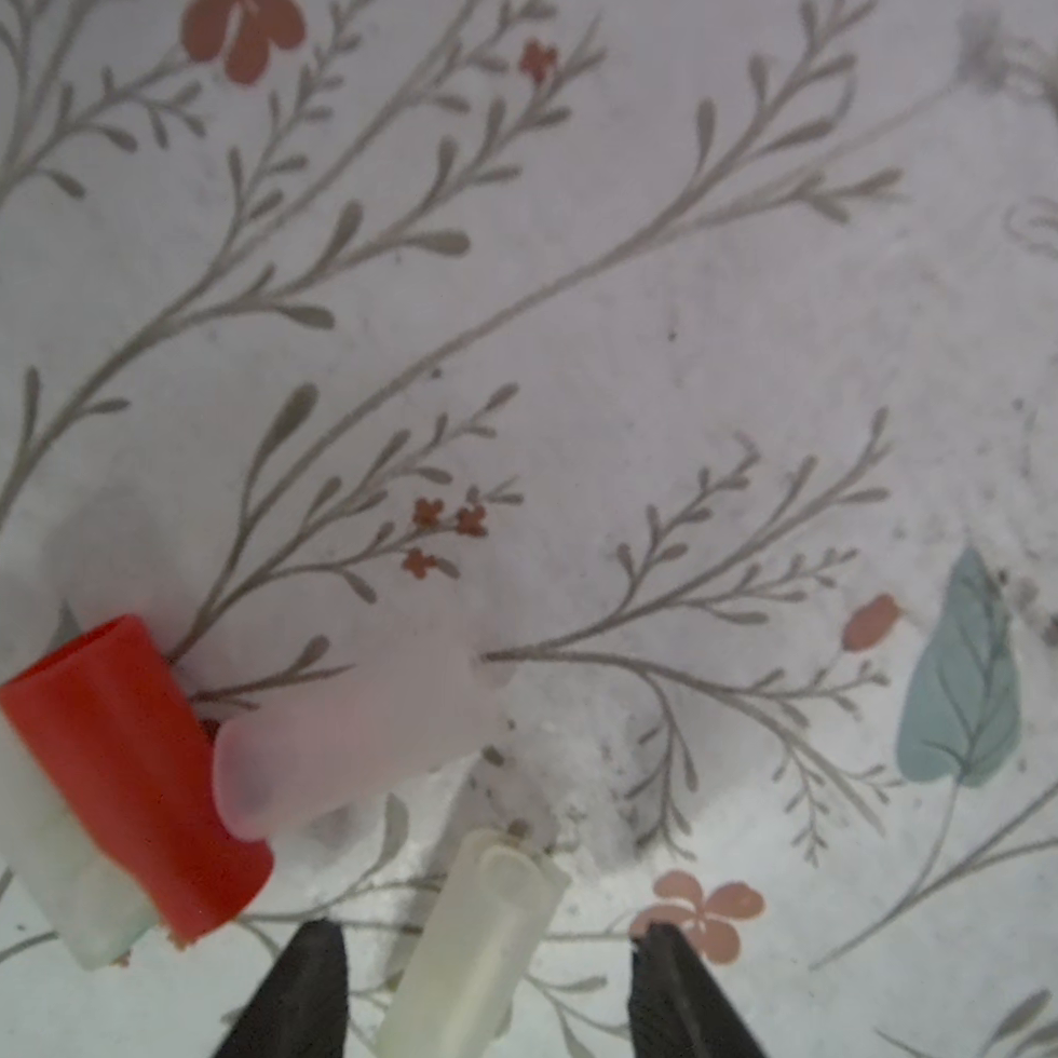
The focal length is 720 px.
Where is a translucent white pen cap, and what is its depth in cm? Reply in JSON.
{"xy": [501, 891], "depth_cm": 10.6}
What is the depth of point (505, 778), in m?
0.10
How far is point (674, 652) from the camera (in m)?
0.10
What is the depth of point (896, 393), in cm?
8.9
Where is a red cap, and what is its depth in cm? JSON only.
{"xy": [98, 711], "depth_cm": 8.6}
